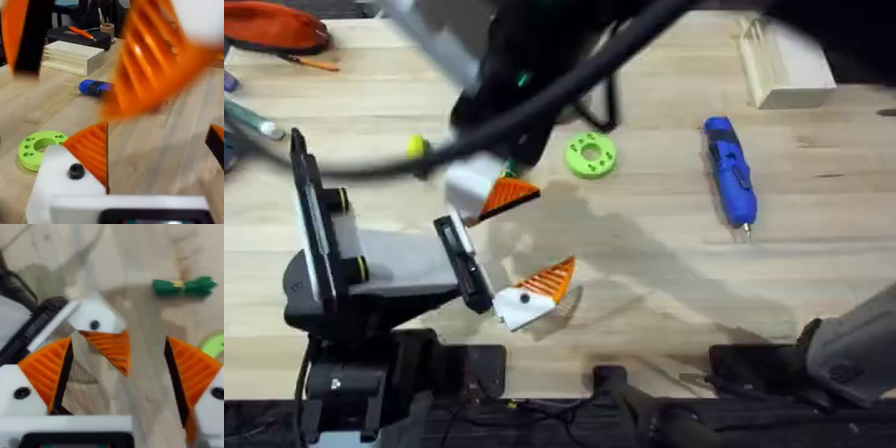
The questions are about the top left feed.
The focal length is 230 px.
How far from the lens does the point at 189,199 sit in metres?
0.08

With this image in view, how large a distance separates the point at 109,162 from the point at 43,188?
0.30 m

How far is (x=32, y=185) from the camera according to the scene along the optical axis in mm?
337

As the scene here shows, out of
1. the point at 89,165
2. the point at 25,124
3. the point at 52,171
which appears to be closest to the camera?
the point at 52,171

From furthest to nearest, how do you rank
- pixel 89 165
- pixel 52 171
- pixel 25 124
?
pixel 25 124 → pixel 89 165 → pixel 52 171

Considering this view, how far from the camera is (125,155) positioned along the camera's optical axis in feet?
1.32

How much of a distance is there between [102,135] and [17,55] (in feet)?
0.32

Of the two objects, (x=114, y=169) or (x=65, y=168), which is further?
(x=114, y=169)

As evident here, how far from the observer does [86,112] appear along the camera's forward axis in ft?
1.67

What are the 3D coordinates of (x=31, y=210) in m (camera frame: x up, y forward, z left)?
(-0.039, 0.088, 0.032)

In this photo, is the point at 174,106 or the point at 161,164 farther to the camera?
the point at 174,106

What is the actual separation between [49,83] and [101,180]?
556mm

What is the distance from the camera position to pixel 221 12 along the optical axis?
0.283ft

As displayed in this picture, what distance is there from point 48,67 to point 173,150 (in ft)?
1.60

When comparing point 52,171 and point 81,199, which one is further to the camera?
point 52,171

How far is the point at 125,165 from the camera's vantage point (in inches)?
15.12

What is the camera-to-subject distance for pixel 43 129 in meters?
0.45

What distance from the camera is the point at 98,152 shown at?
13.6 centimetres

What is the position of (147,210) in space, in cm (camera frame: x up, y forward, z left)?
(-3.3, 7.7, -1.2)

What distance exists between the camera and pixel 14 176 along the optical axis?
1.148ft

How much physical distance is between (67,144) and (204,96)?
55.2 centimetres

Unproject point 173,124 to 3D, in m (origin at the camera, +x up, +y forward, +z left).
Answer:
(-0.026, 0.493, -0.132)
